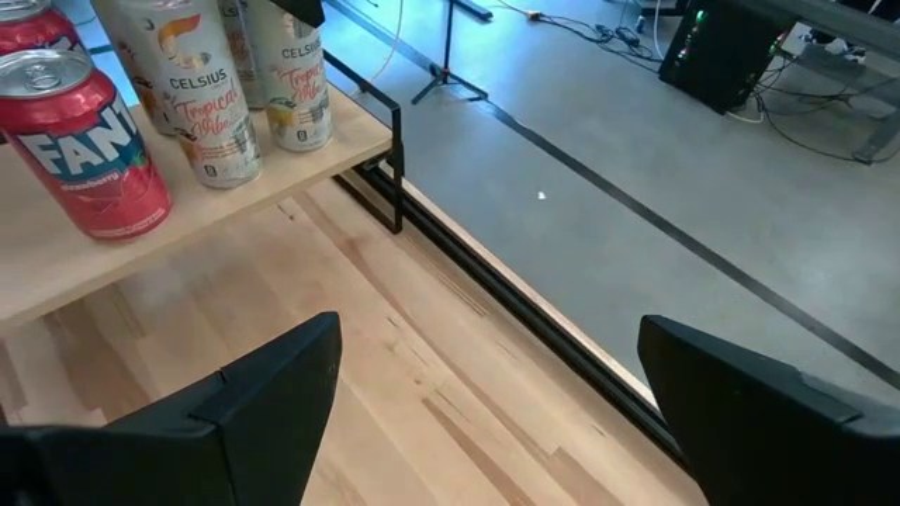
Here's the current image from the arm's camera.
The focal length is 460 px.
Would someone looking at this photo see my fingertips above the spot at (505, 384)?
Yes.

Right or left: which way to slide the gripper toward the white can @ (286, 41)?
Left, I think.

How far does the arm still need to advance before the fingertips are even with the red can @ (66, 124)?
Roughly 17.4 cm.

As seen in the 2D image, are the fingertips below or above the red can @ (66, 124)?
In the 2D image, the fingertips are below the red can @ (66, 124).

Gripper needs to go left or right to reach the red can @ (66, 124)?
I'd say left.

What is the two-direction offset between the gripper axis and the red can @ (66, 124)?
The gripper should go 23.8 cm to the left and 3.4 cm up.

